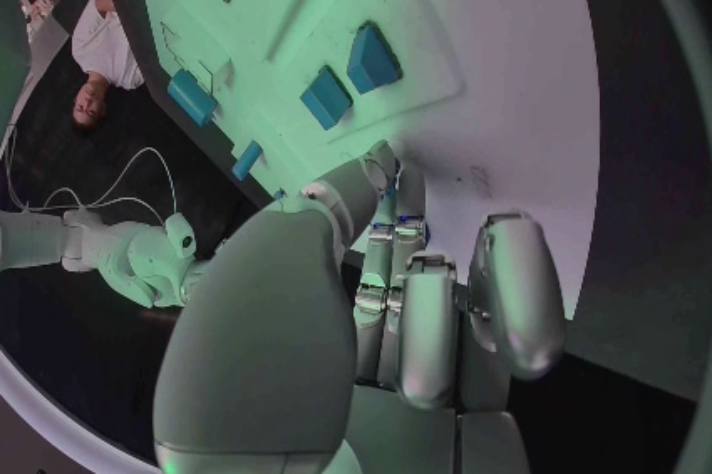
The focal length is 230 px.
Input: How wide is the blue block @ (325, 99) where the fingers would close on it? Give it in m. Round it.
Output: The blue block @ (325, 99) is roughly 0.02 m across.
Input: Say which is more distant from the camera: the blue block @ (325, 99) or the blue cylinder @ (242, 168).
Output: Checking the blue block @ (325, 99) against the blue cylinder @ (242, 168), the farther from the camera turns out to be the blue cylinder.
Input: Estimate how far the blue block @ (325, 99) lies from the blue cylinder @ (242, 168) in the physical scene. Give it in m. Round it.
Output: In the real scene, the blue cylinder @ (242, 168) and the blue block @ (325, 99) are separated by 0.15 m, point to point.
